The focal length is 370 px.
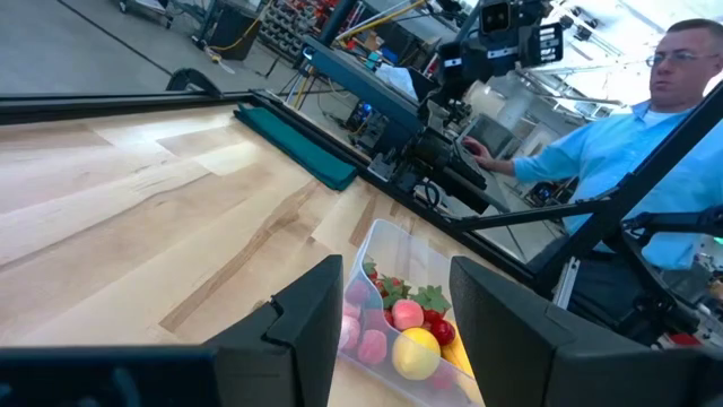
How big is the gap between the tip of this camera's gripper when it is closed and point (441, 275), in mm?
367

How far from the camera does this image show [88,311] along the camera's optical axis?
22.2 centimetres

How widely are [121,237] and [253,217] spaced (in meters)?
0.137

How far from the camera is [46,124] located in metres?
0.341

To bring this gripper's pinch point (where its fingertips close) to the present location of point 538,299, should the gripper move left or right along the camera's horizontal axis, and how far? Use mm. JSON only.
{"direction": "right", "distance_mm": 26}

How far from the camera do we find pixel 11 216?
0.798ft

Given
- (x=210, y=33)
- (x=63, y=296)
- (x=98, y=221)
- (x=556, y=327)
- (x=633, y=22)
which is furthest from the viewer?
(x=633, y=22)

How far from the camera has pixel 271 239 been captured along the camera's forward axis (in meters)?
0.383

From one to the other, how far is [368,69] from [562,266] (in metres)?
0.672

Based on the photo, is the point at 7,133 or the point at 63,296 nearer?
the point at 63,296

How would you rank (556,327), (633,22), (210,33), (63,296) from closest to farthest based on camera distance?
(556,327), (63,296), (210,33), (633,22)

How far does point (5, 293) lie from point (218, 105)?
1.501 ft

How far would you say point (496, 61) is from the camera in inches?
22.06

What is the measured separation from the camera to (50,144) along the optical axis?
1.048 ft

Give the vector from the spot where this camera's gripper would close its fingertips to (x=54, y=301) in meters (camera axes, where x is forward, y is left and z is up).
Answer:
(0.107, 0.195, -0.037)

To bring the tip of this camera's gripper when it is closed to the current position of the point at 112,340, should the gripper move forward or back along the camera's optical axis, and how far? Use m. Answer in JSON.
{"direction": "forward", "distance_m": 0.106}

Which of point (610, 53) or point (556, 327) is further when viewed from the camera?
point (610, 53)

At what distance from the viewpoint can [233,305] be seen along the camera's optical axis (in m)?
0.286

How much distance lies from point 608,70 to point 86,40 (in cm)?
449.4

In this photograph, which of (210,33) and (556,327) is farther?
(210,33)

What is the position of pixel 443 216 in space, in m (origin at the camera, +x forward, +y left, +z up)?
(0.713, -0.153, -0.018)

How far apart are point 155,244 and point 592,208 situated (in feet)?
2.384

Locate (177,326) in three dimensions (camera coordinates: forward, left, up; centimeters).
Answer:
(24.8, 12.7, -8.1)

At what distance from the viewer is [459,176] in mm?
743

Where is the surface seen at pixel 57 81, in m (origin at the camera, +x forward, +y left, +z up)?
(1.710, 1.454, 0.592)

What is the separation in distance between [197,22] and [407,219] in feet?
11.716

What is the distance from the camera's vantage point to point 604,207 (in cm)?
68.7
